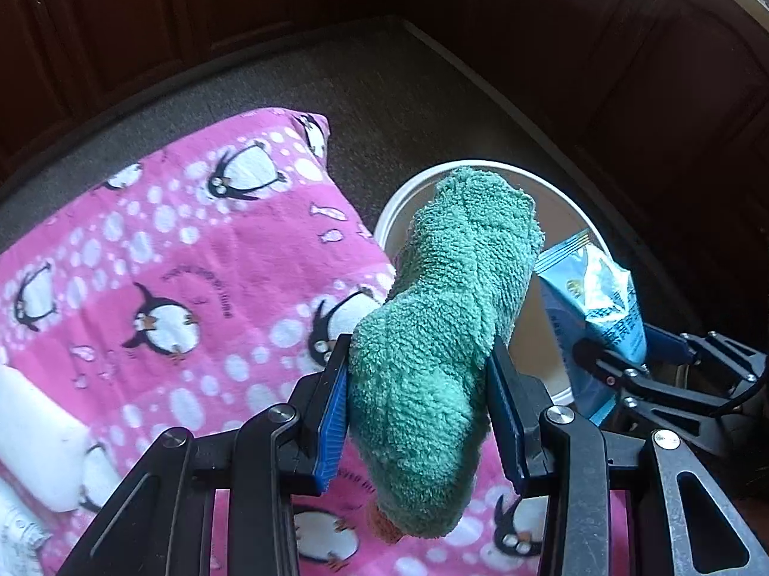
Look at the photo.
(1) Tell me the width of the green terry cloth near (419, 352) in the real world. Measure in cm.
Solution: 4.0 centimetres
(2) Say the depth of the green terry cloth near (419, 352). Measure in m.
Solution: 0.101 metres
